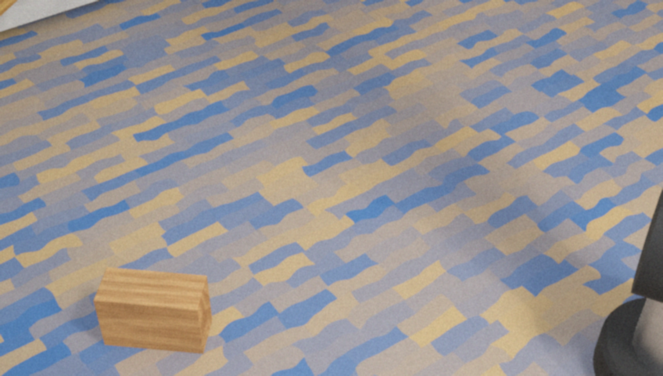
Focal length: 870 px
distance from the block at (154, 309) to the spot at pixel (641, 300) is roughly 15.3 in
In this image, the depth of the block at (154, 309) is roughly 26.6 in.
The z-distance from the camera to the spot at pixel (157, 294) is 26.8 in.
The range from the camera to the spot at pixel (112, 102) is 37.7 in.
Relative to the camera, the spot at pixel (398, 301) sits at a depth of 29.5 in.
